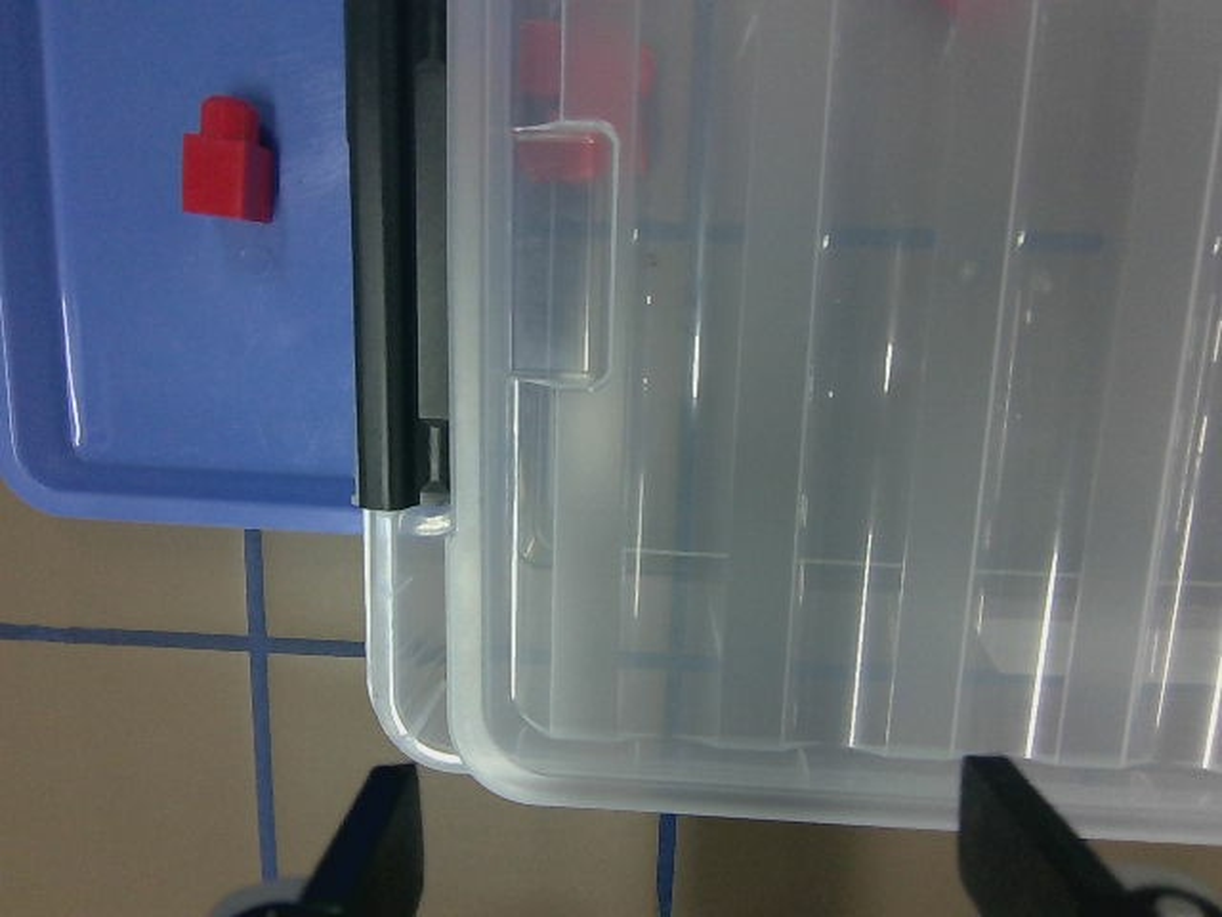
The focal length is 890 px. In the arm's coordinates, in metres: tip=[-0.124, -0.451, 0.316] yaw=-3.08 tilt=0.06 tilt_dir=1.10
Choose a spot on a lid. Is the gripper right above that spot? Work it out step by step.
Lid: at (176, 390)
Spot straight below the gripper: (661, 470)
Error right in the picture ≈ -0.261 m
Error up in the picture ≈ 0.047 m
Picture right, in the arm's axes = (cos(yaw), sin(yaw)) = (cos(-3.08), sin(-3.08)) = (-0.998, -0.062)
Picture up, in the arm's axes = (-sin(yaw), cos(yaw)) = (0.062, -0.998)
Move = error right × picture right + error up × picture up = -0.261 × (-0.998, -0.062) + 0.047 × (0.062, -0.998) = (0.263, -0.031) m
Target = tip + move = (-0.124, -0.451) + (0.263, -0.031) = (0.139, -0.482) m
Distance to move = √(0.263² + (-0.031)²) = 0.265 m
Lined up (within 0.02 m)? 0.265 ≥ 0.02, so no
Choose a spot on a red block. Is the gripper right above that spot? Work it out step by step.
Red block: at (226, 167)
Spot straight below the gripper: (661, 470)
Error right in the picture ≈ -0.208 m
Error up in the picture ≈ 0.156 m
Picture right, in the arm's axes = (cos(yaw), sin(yaw)) = (cos(-3.08), sin(-3.08)) = (-0.998, -0.062)
Picture up, in the arm's axes = (-sin(yaw), cos(yaw)) = (0.062, -0.998)
Move = error right × picture right + error up × picture up = -0.208 × (-0.998, -0.062) + 0.156 × (0.062, -0.998) = (0.217, -0.143) m
Target = tip + move = (-0.124, -0.451) + (0.217, -0.143) = (0.093, -0.594) m
Distance to move = √(0.217² + (-0.143)²) = 0.260 m
Lined up (within 0.02 m)? 0.260 ≥ 0.02, so no
